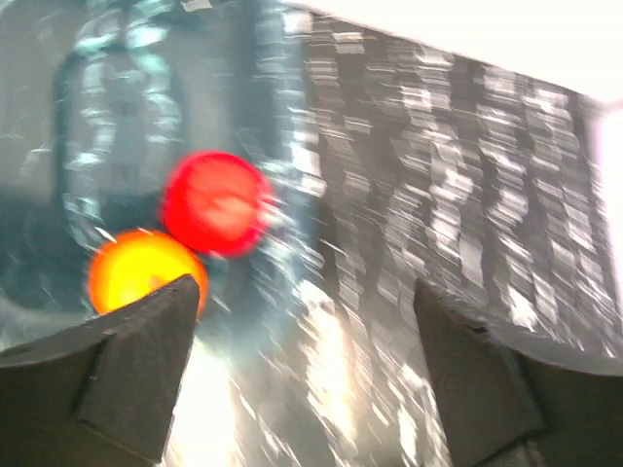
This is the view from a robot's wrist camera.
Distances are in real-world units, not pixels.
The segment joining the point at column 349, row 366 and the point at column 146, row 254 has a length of 23.5 cm.
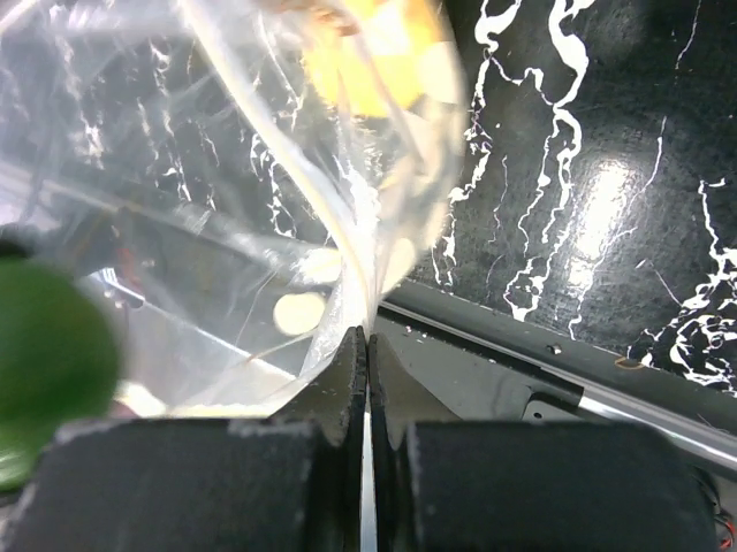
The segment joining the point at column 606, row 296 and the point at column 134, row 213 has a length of 47.3 cm.
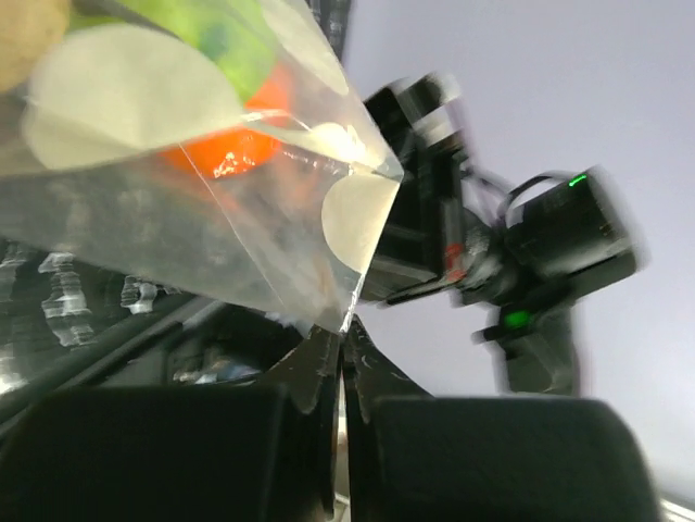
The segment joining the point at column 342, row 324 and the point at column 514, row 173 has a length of 56.4 cm.
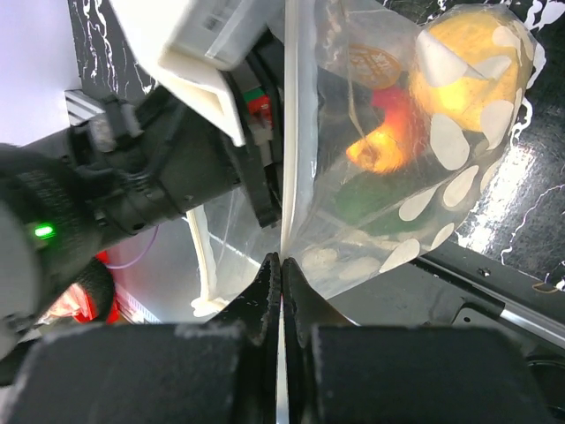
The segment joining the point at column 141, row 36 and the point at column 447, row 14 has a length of 28.1 cm.
